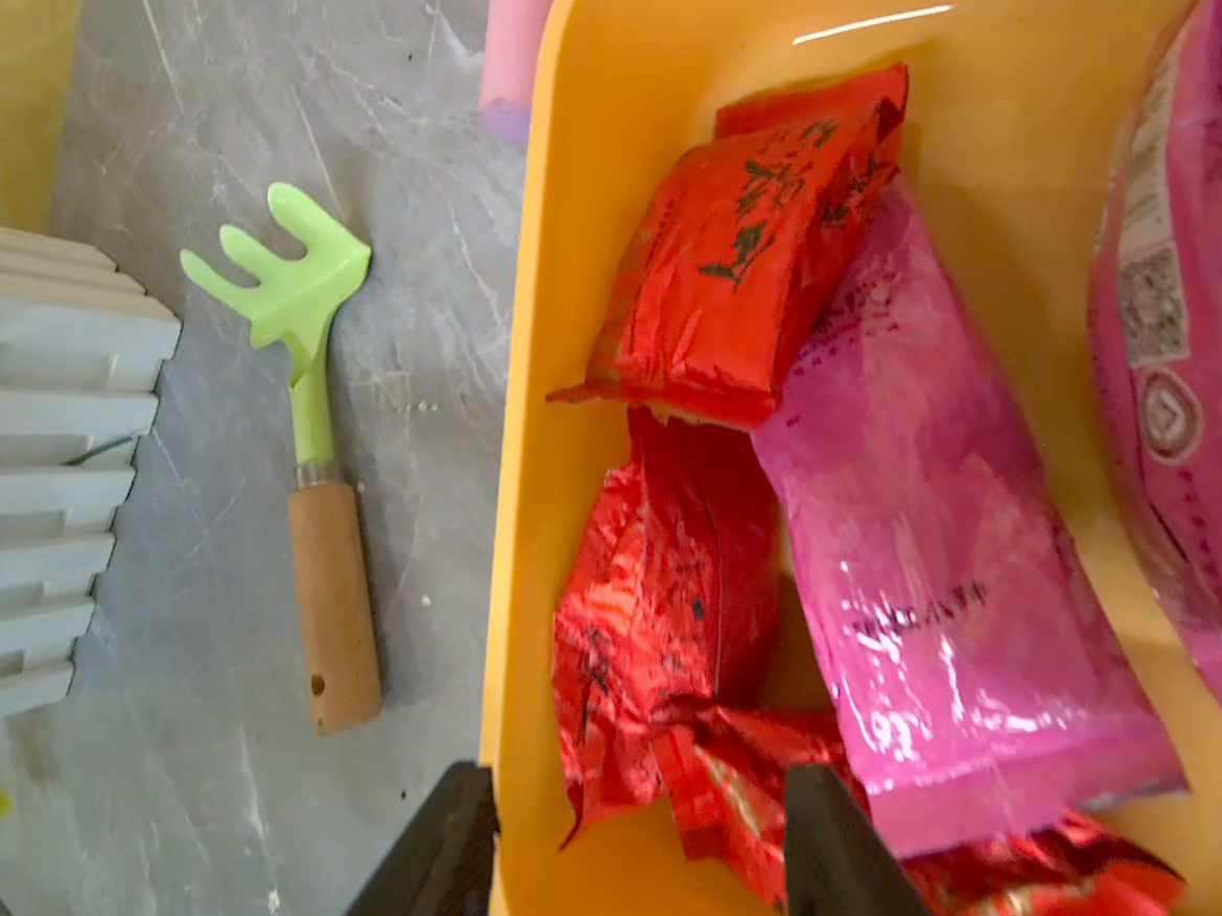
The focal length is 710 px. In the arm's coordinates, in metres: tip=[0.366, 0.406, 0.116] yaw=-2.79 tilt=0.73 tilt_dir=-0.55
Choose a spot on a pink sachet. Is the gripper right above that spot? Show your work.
Pink sachet: at (999, 724)
Spot straight below the gripper: (813, 642)
Gap right in the image ≈ 0.043 m
Gap up in the image ≈ 0.000 m
Image right, in the arm's axes = (cos(yaw), sin(yaw)) = (cos(-2.79), sin(-2.79)) = (-0.939, -0.344)
Image up, in the arm's axes = (-sin(yaw), cos(yaw)) = (0.344, -0.939)
Move = gap right · image right + gap up · image up = 0.043 · (-0.939, -0.344) + 0.000 · (0.344, -0.939) = (-0.040, -0.015) m
Goal = tip + move = (0.366, 0.406) + (-0.040, -0.015) = (0.326, 0.391) m
Distance to move = √((-0.040)² + (-0.015)²) = 0.043 m
Lined up (within 0.02 m)? 0.043 ≥ 0.02, so no
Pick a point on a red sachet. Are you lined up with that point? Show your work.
Red sachet: at (747, 238)
Spot straight below the gripper: (813, 642)
Gap right in the image ≈ 0.001 m
Gap up in the image ≈ 0.084 m
Image right, in the arm's axes = (cos(yaw), sin(yaw)) = (cos(-2.79), sin(-2.79)) = (-0.939, -0.344)
Image up, in the arm's axes = (-sin(yaw), cos(yaw)) = (0.344, -0.939)
Move = gap right · image right + gap up · image up = 0.001 · (-0.939, -0.344) + 0.084 · (0.344, -0.939) = (0.028, -0.079) m
Goal = tip + move = (0.366, 0.406) + (0.028, -0.079) = (0.394, 0.327) m
Distance to move = √(0.028² + (-0.079)²) = 0.084 m
Lined up (within 0.02 m)? 0.084 ≥ 0.02, so no
